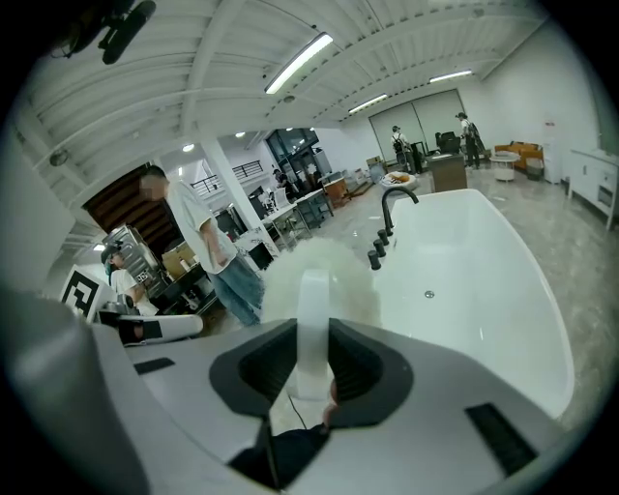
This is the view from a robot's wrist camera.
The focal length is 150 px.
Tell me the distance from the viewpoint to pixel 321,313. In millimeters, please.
102 millimeters.
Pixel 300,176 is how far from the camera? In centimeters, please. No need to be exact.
706 centimeters.
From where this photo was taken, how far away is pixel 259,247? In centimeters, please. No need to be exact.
205 centimeters.
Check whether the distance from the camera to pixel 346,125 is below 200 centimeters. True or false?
False.
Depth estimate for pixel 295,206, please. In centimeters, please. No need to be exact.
276 centimeters.
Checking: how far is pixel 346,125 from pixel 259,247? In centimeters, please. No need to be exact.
591 centimeters.
